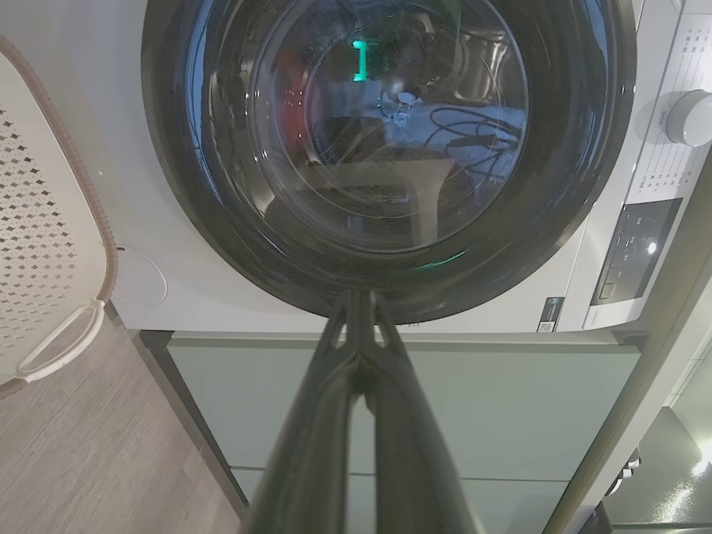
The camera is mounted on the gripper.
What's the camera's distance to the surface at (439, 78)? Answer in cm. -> approx. 38.2 cm
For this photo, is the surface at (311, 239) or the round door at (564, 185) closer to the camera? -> the round door at (564, 185)
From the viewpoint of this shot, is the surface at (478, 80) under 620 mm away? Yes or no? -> yes
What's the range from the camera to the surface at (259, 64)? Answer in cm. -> approx. 38.2 cm
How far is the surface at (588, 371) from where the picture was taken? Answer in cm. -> approx. 56.4 cm
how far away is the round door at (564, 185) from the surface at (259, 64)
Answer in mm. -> approx. 352 mm
